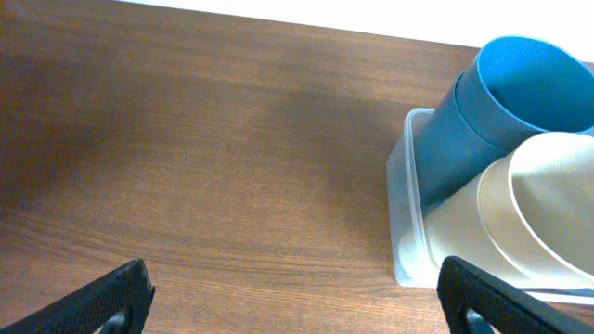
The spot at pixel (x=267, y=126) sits 41.8 centimetres from the camera.
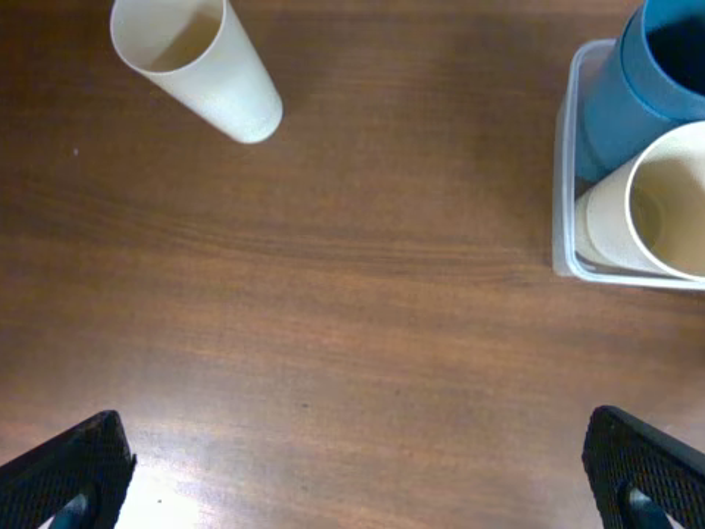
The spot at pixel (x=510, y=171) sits 45.5 centimetres from the camera.
